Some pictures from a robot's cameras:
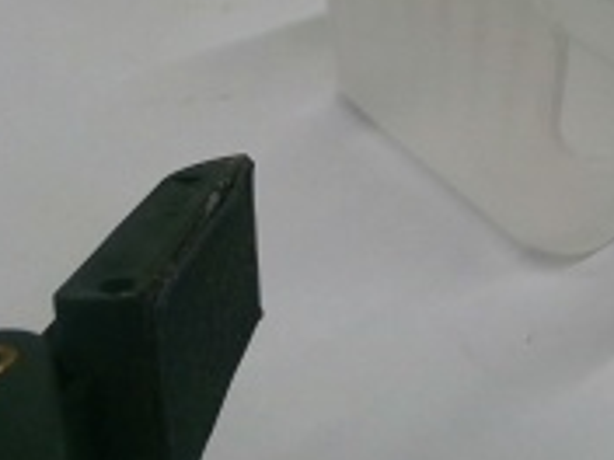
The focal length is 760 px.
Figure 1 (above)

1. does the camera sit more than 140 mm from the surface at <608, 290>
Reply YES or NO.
YES.
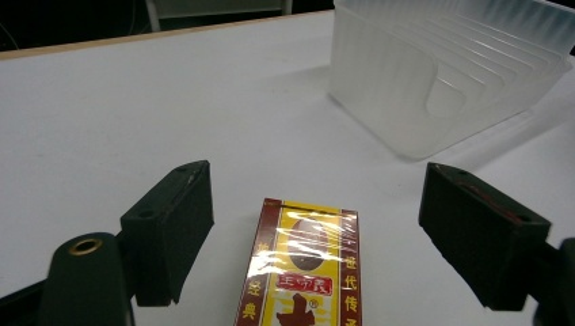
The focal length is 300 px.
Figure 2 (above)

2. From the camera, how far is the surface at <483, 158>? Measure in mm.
266 mm.
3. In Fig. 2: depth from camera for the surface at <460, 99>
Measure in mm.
229 mm.
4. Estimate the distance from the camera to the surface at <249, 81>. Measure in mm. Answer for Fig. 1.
313 mm.
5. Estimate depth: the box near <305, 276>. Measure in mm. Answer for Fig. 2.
152 mm.
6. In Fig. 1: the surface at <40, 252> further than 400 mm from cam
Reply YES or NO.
NO.
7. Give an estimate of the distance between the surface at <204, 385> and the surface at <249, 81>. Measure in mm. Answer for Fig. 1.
249 mm.
